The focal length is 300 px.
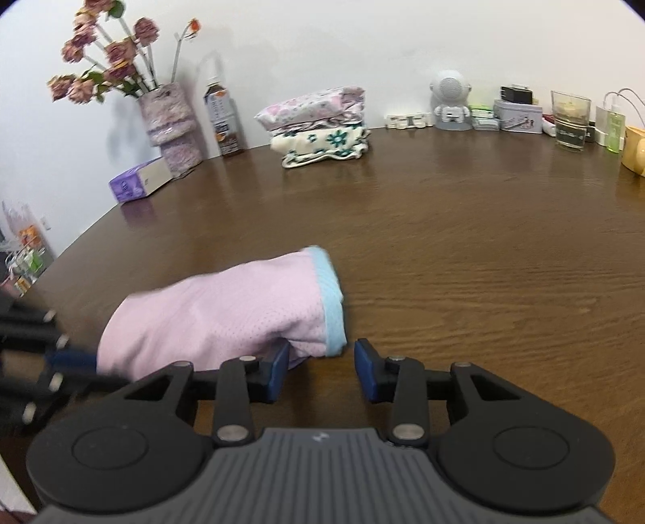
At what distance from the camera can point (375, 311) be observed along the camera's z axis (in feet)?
0.66

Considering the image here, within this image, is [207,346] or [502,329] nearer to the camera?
[207,346]

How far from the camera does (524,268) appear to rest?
196 millimetres

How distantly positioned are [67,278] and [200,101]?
0.57m

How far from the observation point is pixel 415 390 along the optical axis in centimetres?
7.5

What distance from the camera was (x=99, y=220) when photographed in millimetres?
592

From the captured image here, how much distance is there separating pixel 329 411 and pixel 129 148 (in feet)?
3.44

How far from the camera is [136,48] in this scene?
45.0cm

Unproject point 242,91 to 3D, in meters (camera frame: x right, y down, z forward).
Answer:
(-0.202, -0.458, 0.643)

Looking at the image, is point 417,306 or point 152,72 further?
point 152,72

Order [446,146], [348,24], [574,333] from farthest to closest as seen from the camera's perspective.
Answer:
[348,24], [446,146], [574,333]

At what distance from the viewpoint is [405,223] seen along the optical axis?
279 millimetres

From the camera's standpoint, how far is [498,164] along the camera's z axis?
1.184 feet

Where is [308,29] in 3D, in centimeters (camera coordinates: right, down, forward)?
(-3.0, -55.4, 52.1)

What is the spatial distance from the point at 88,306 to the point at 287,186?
1.048 ft

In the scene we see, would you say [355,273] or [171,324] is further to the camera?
[355,273]

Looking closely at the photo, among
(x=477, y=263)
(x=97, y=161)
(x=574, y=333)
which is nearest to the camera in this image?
(x=574, y=333)

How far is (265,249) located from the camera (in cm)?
29.3

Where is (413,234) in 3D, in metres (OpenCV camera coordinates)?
(0.082, -0.034, 0.261)

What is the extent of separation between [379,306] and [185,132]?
0.71 metres

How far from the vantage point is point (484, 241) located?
0.762 feet

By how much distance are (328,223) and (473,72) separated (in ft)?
1.83

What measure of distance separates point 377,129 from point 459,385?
655 millimetres
